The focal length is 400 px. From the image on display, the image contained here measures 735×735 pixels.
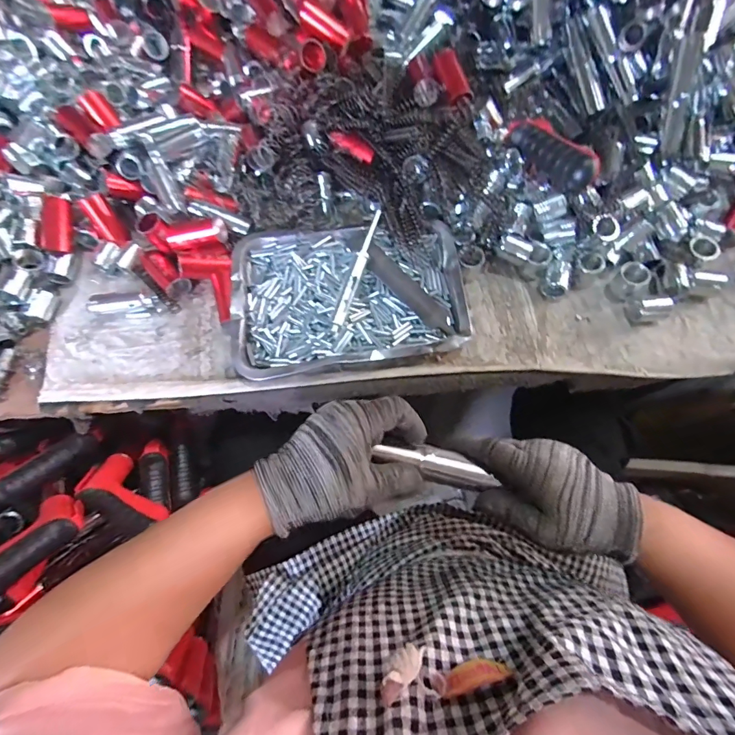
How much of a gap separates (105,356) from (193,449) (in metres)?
0.170

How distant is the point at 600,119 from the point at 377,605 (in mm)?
595

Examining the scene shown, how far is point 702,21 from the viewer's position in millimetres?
477

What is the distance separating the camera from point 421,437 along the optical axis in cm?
31.8

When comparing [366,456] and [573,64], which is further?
[573,64]

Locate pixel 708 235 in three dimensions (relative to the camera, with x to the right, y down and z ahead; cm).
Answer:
(39.4, -15.3, 46.3)

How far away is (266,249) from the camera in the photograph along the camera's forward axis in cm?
47.7

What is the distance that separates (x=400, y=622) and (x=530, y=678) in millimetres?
96

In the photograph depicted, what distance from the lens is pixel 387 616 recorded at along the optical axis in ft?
0.893

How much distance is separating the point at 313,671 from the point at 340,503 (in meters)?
0.095

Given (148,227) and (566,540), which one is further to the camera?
(148,227)

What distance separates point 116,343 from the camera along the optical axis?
0.473m

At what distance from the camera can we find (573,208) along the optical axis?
465 millimetres

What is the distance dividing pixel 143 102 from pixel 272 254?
10.56 inches

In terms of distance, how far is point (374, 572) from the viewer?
1.392 ft

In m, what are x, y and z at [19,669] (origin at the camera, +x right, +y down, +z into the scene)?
(-0.202, 0.176, 0.233)

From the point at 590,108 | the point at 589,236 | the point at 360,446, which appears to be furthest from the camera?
the point at 590,108

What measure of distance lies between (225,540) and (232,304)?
252 millimetres

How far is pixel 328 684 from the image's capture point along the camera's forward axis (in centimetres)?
22.4

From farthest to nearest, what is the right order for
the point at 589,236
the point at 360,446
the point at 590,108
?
the point at 590,108 → the point at 589,236 → the point at 360,446

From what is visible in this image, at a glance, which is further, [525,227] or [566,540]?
[525,227]

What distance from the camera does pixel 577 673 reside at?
18.0 centimetres

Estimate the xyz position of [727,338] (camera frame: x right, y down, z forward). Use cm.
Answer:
(39.7, -3.2, 44.0)
